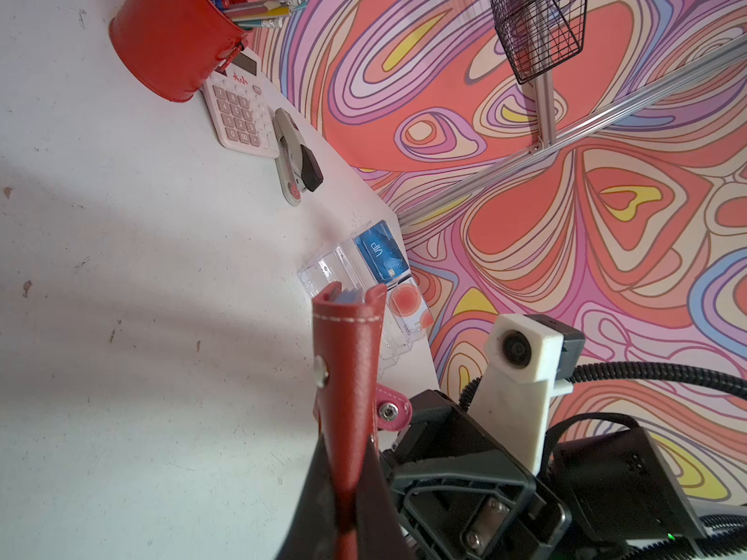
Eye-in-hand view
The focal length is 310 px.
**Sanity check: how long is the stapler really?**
Approximately 13.7 cm

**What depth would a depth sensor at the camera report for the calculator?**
Approximately 42.5 cm

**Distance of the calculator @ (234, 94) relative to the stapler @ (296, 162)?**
Approximately 11.7 cm

